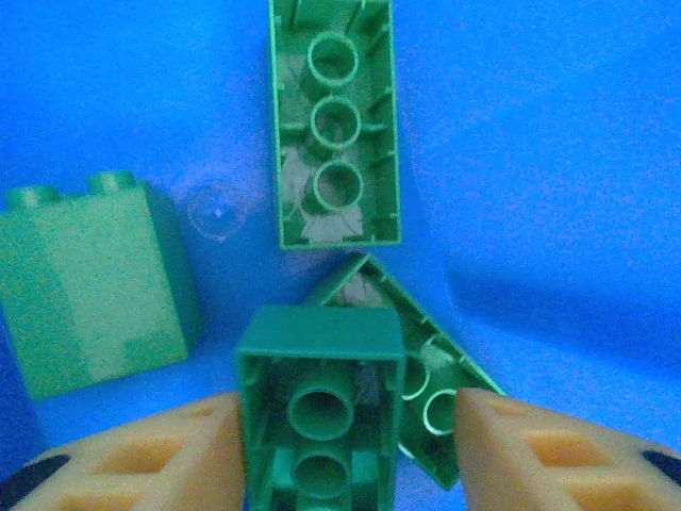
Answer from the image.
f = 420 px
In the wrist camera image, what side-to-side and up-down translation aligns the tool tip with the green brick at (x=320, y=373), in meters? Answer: left by 0.006 meters, up by 0.016 meters
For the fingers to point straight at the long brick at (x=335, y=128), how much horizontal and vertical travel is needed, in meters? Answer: left by 0.005 meters, up by 0.054 meters
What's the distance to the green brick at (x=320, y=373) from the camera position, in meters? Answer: 0.081 meters
